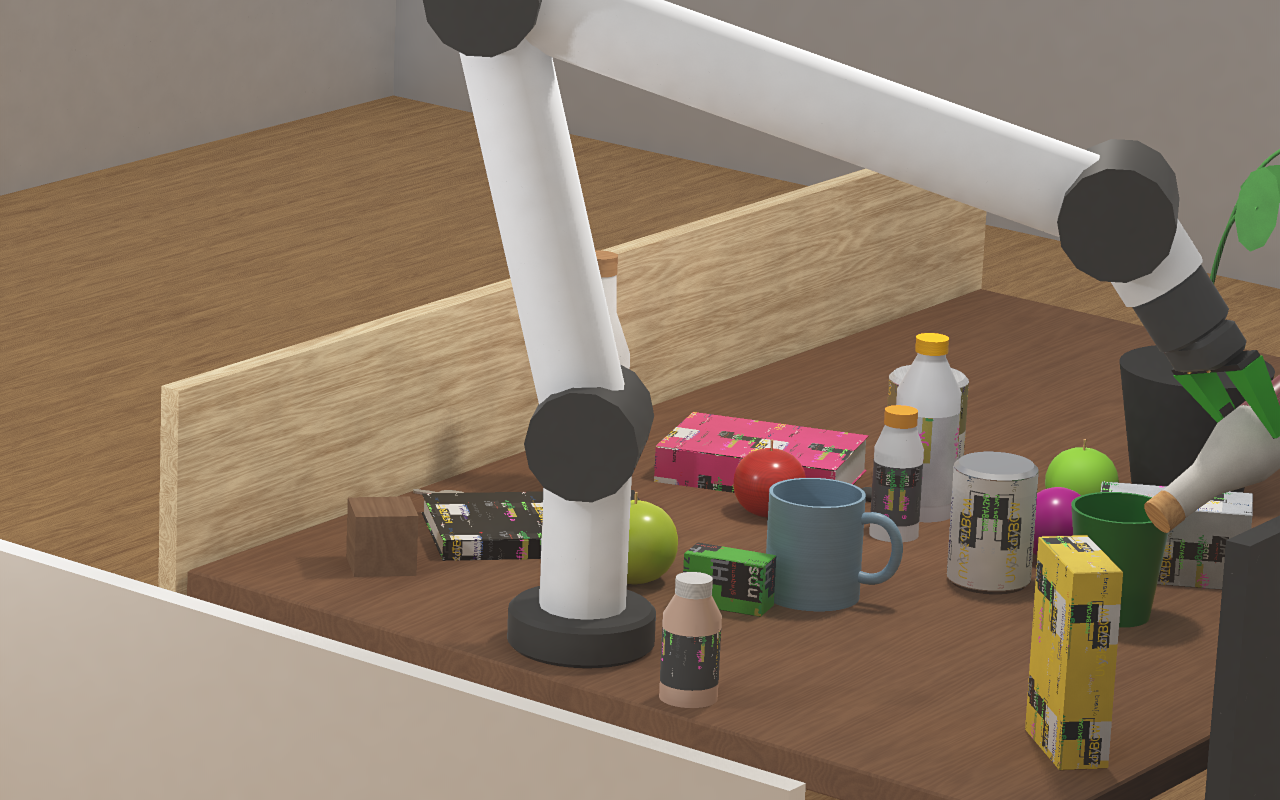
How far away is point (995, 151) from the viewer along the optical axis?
3868 millimetres

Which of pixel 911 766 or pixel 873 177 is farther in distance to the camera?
pixel 873 177

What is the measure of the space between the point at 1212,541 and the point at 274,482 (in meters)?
0.829

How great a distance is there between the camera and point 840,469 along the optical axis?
4.470 metres

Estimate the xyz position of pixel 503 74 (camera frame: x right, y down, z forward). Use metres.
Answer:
(-0.110, -0.262, 3.897)

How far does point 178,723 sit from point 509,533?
2.004 ft

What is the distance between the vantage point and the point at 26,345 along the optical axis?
7156 mm

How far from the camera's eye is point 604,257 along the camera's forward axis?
14.343ft

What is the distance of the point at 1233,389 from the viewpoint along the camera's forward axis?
4.421 m

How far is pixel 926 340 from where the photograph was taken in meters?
4.390

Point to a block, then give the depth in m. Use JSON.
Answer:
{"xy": [382, 536], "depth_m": 4.200}

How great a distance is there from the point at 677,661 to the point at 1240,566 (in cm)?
56.0

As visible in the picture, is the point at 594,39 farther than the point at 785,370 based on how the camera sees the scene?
No

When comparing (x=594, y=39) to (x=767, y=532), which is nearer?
(x=594, y=39)

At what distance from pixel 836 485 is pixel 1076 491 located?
0.305m

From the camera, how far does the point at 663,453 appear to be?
4490mm

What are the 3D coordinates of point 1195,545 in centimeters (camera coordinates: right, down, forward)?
(48.9, 12.8, 426.5)

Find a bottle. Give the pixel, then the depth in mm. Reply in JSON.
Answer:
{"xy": [1220, 466], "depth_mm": 3905}

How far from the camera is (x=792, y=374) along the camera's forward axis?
15.935 feet
